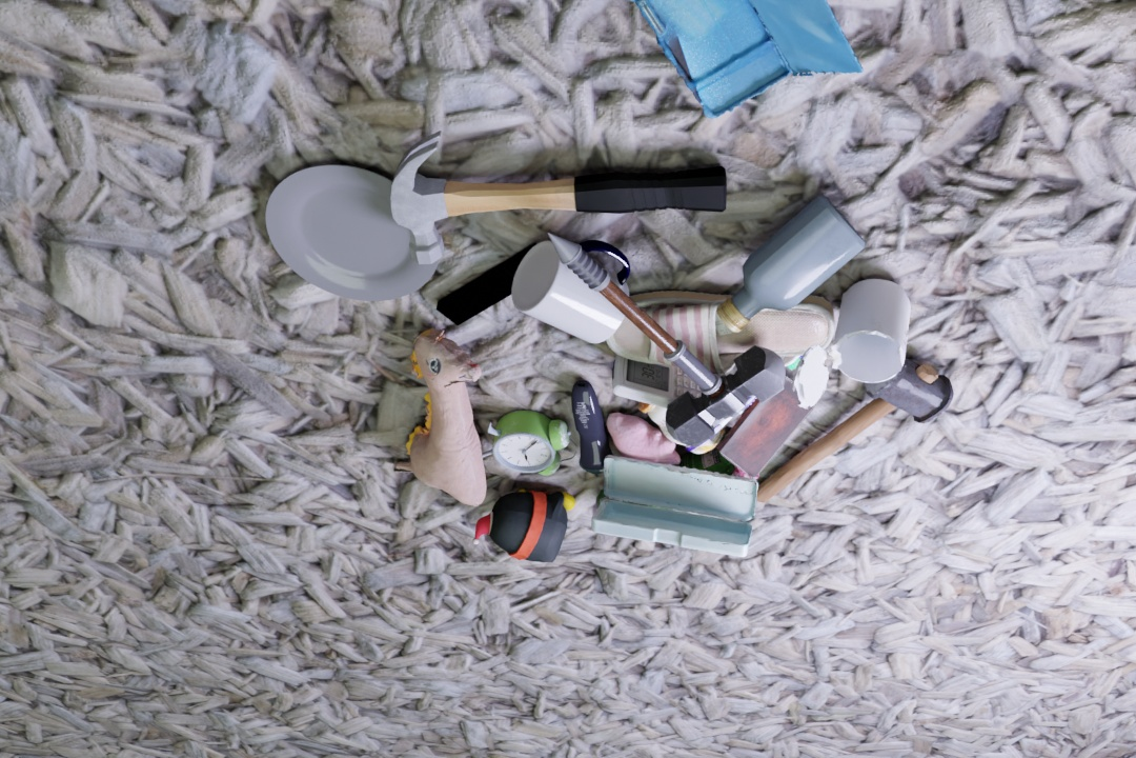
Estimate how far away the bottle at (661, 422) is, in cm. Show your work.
Edges: (637, 406), (717, 444)
Real span parallel to the image plane ≈ 10.8 cm
Span in pixels = √((717 − 637)² + (444 − 406)²) = 89 px
Focal length ≈ 970 px
Depth = focal length × real span / span in pixels = 970 × 10.8 / 89 = 117.7 cm
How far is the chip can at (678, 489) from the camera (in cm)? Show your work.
Edges: (602, 476), (756, 503)
Real span parallel to the image plane ≈ 20.7 cm
Span in pixels = √((756 − 602)² + (503 − 476)²) = 156 px
Depth = focal length × real span / span in pixels = 970 × 20.7 / 156 = 128.7 cm
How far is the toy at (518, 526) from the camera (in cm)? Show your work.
Edges: (475, 525), (567, 525)
Real span parallel to the image plane ≈ 12.6 cm
Span in pixels = 567 − 475 = 92 px
Depth = focal length × real span / span in pixels = 970 × 12.6 / 92 = 132.8 cm
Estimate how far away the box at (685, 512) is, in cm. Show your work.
Edges: (602, 492), (753, 519)
Real span parallel to the image plane ≈ 19.1 cm
Span in pixels = √((753 − 602)² + (519 − 492)²) = 153 px
Depth = focal length × real span / span in pixels = 970 × 19.1 / 153 = 121.1 cm
